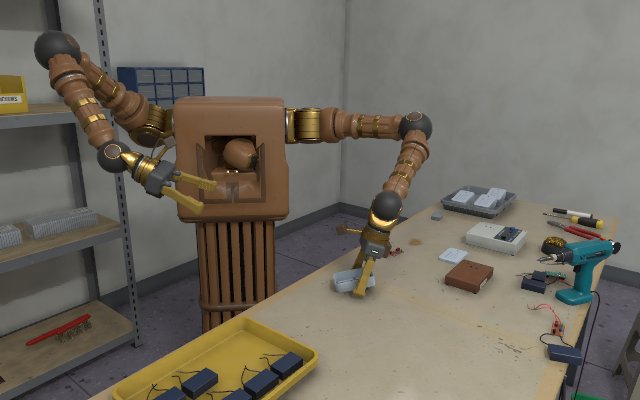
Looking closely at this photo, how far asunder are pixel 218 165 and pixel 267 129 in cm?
20.1

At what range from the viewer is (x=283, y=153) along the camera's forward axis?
1.292 m

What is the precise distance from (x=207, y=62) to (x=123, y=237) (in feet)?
3.878

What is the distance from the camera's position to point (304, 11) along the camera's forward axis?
3.145 m

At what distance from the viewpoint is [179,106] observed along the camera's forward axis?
1215 mm

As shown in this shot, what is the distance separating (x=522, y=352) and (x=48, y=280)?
2077 millimetres

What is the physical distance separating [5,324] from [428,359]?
1985 millimetres

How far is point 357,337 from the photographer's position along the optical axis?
92.6 cm

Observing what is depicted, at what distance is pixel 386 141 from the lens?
3.558 meters

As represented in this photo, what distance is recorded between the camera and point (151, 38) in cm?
227.6

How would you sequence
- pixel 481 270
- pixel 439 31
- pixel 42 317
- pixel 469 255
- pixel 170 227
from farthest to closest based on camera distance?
pixel 439 31 → pixel 170 227 → pixel 42 317 → pixel 469 255 → pixel 481 270

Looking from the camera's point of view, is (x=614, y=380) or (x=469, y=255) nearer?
(x=469, y=255)

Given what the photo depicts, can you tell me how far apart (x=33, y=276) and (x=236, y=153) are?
142.5cm

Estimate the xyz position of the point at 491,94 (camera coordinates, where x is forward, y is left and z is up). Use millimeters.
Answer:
(2992, -1153, 709)

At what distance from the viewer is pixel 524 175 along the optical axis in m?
2.980

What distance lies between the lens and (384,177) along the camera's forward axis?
143.48 inches

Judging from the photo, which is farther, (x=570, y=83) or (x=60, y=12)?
(x=570, y=83)

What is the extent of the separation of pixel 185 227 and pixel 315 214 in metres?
1.290

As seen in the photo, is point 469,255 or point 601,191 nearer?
point 469,255

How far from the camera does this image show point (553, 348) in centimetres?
87.1

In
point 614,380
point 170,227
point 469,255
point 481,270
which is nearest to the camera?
point 481,270

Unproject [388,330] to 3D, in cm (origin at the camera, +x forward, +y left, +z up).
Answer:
(95.2, -14.7, -27.9)

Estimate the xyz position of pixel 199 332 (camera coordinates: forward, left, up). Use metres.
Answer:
(2.201, 0.596, -0.655)
